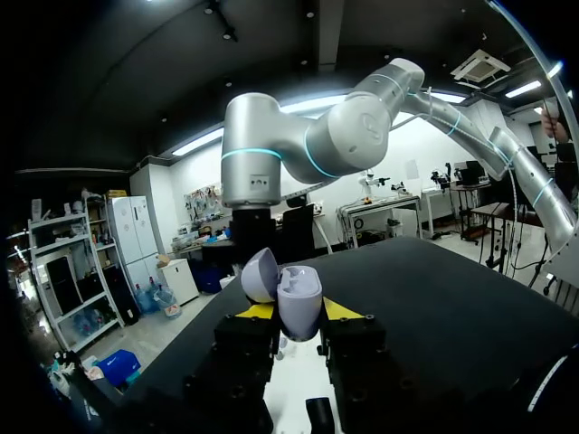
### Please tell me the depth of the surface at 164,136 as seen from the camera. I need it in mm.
The surface at 164,136 sits about 2642mm away.

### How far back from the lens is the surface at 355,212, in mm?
Roughly 2200mm.

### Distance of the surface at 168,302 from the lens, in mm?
1814mm or so.

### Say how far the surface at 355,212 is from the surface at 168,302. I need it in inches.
Estimated: 101.4in.

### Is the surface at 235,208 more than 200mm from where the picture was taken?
yes

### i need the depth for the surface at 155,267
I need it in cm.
255.1cm from the camera.

